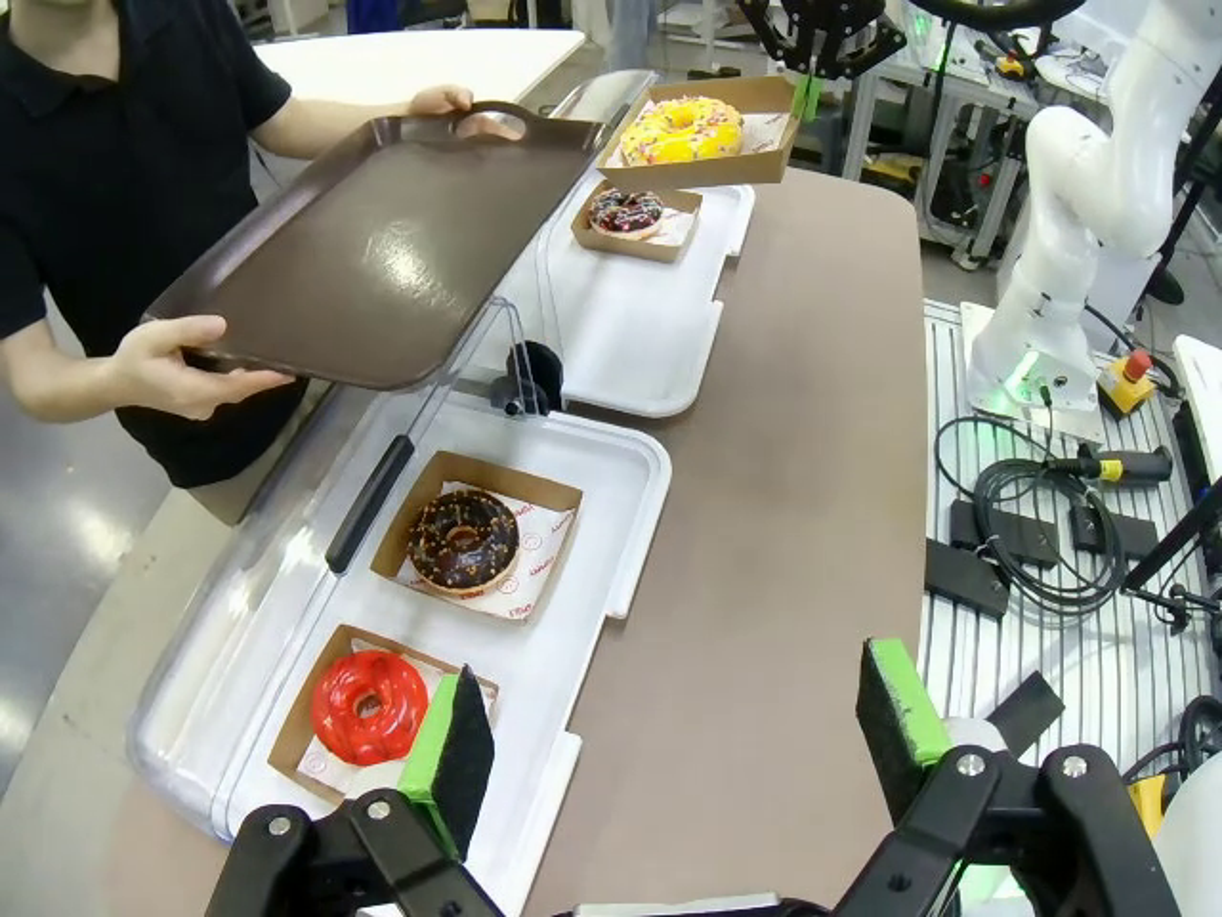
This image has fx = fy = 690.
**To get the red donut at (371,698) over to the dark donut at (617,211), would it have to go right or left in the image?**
right

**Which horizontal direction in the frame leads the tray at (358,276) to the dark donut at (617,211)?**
right

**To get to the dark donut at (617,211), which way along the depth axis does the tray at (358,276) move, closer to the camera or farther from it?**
farther

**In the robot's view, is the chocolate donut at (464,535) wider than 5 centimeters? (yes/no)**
yes

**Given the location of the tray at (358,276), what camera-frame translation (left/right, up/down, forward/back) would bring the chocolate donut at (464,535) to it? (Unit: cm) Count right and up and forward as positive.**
-7.6, 20.3, -5.9

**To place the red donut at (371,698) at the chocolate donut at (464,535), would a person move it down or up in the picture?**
up

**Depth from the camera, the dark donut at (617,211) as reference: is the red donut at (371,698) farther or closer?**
closer

